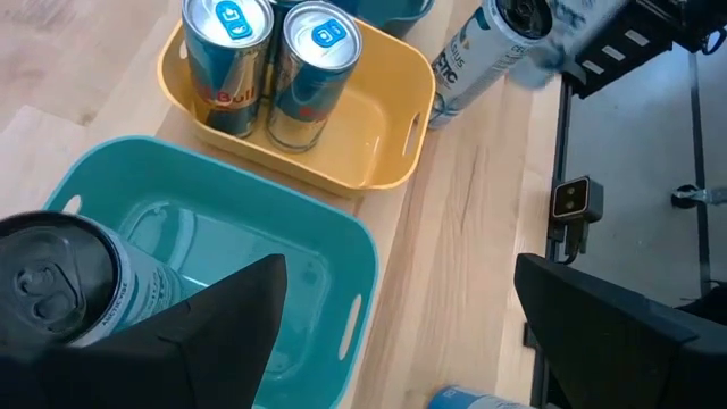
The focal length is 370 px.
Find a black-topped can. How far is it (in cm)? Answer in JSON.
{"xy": [84, 285], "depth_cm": 14.0}
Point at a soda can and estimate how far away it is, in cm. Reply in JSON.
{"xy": [228, 24], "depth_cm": 21.5}
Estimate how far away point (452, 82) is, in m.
0.339
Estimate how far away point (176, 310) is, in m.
0.071
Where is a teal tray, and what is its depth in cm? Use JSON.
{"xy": [208, 216], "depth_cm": 30.8}
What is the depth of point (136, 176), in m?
0.265
